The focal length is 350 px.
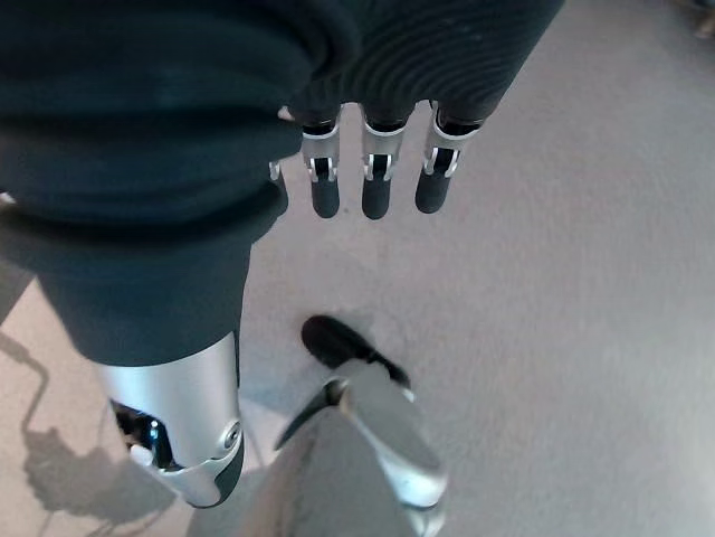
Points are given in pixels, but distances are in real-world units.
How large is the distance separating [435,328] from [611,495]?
0.341 m

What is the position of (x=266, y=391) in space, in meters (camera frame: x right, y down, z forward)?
(-0.118, 0.167, 0.559)

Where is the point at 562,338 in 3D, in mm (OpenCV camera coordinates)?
(347, 83, 554)

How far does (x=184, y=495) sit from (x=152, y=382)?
0.196 feet

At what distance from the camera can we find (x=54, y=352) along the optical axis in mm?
602

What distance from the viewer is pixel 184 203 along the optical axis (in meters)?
0.063

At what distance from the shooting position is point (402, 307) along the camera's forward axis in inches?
22.54

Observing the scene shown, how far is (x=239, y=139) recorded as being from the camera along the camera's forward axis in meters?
0.062

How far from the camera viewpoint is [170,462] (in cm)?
10.7

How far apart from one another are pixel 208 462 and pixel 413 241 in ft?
1.719

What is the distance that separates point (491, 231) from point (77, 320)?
2.000 ft

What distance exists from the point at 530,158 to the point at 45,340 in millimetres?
893

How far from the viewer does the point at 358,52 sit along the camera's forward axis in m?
0.070

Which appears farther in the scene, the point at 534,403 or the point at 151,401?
the point at 534,403

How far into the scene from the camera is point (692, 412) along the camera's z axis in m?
0.528

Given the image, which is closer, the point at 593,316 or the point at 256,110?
the point at 256,110

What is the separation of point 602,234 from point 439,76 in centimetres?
64.4

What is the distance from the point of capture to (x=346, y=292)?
1.907ft

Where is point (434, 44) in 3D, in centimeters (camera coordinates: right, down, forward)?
(2.1, -5.3, 7.8)

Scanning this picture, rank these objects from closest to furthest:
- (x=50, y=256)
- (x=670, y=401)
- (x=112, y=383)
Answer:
(x=50, y=256) < (x=112, y=383) < (x=670, y=401)

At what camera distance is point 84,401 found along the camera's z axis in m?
0.589

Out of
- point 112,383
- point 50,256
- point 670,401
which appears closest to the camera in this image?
point 50,256
